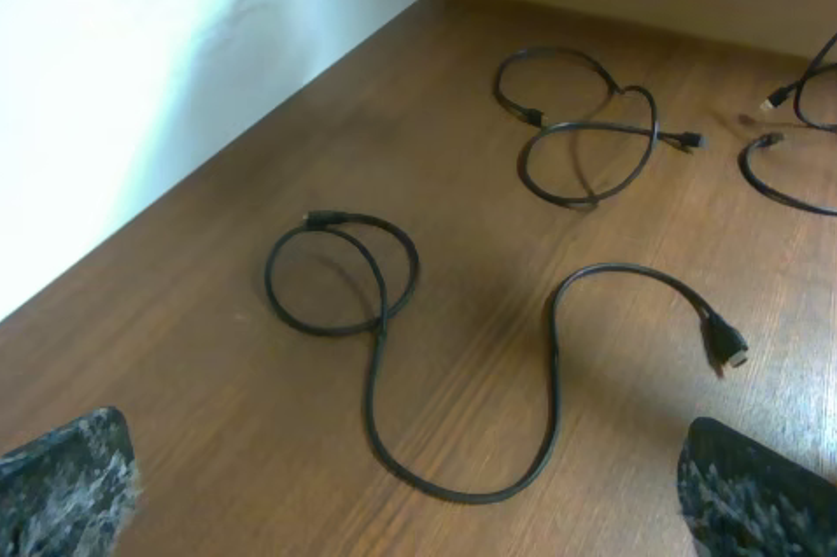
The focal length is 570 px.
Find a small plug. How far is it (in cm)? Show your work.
Pixel: (727, 347)
Edges: (709, 312), (737, 367)
Size in the image = √((737 - 709)² + (367 - 312)²) = 62 px
True size ≈ 4.9 cm
Distance = focal length × true size / size in the image = 570 × 4.9 / 62 = 45.0 cm
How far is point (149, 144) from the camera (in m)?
0.600
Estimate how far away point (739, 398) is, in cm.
43.6
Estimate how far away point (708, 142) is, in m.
0.653
